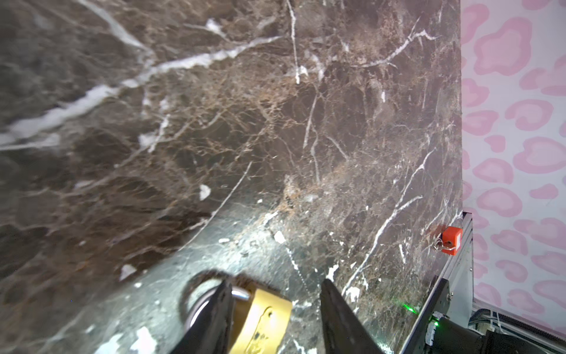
### If the hand keeps moving straight where it points, how far until the fingertips are level with the orange lock at (452, 232) (millimeters)? A rough figure will do.
In the gripper's forward direction, the gap from the tips to the orange lock at (452, 232) measures 227 mm.

### Test item: indicate whether the orange lock at (452, 232) is located left or right of the gripper.
Horizontally, the orange lock at (452, 232) is offset from the gripper to the right.

